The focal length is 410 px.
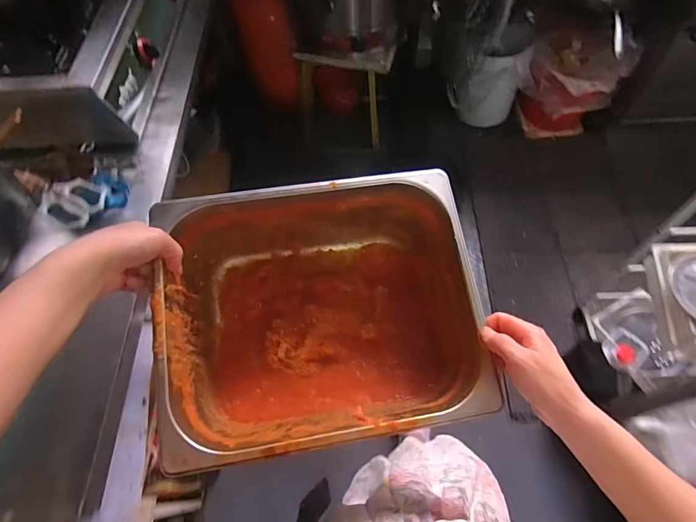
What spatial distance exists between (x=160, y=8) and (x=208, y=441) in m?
1.131

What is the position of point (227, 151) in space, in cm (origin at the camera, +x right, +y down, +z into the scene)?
(-52.2, -47.2, 177.0)

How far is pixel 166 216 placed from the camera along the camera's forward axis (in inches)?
16.43

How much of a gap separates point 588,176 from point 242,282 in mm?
1626

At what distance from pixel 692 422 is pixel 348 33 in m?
1.503

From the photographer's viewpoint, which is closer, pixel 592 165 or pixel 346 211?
pixel 346 211

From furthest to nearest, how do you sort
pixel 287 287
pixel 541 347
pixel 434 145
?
pixel 434 145 > pixel 287 287 > pixel 541 347

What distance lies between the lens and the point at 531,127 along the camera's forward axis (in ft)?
6.020

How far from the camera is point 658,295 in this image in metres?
1.077

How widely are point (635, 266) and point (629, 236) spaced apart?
47.9cm

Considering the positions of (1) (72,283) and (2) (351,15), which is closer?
(1) (72,283)

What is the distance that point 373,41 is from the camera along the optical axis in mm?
1456

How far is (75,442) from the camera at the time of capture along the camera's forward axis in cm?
61.7

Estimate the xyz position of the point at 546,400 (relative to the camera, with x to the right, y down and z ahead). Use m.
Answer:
(0.172, 0.121, 0.355)

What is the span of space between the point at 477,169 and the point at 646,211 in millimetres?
648

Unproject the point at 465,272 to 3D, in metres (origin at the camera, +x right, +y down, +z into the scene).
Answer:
(0.123, 0.012, 0.427)

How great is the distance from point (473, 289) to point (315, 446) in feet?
0.714

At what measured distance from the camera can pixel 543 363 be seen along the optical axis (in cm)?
35.6

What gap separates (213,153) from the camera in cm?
174.1

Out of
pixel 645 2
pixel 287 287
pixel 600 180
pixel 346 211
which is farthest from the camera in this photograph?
pixel 600 180

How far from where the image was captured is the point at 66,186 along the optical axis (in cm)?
76.8

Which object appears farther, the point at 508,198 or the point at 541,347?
the point at 508,198

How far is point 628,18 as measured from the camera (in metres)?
1.424
